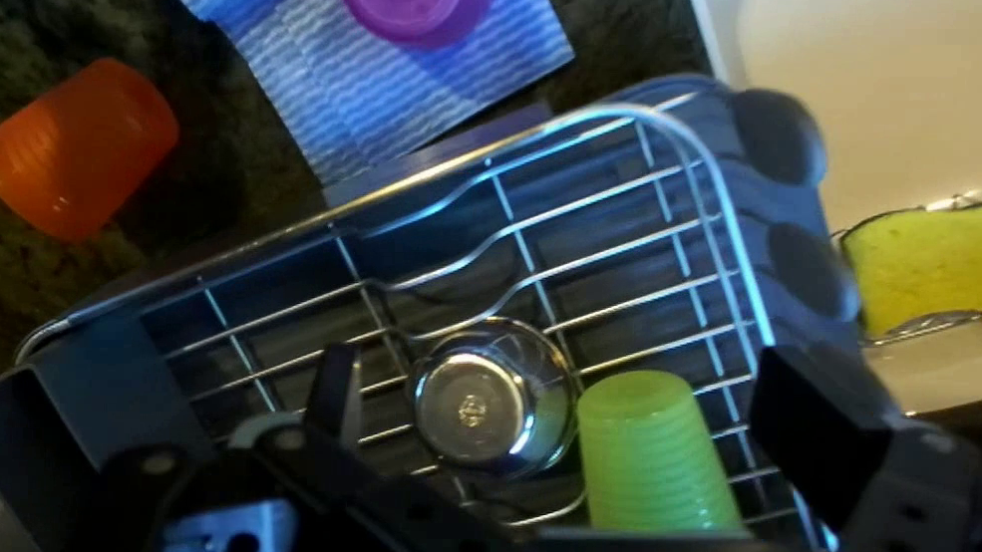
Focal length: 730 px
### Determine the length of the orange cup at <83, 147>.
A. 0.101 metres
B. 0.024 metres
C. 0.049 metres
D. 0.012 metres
A.

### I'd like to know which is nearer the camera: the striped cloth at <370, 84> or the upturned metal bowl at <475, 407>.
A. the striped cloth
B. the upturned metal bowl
B.

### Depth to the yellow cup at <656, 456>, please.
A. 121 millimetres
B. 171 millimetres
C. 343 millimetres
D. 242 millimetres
C.

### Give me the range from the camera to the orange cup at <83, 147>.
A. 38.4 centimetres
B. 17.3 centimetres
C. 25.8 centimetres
A.

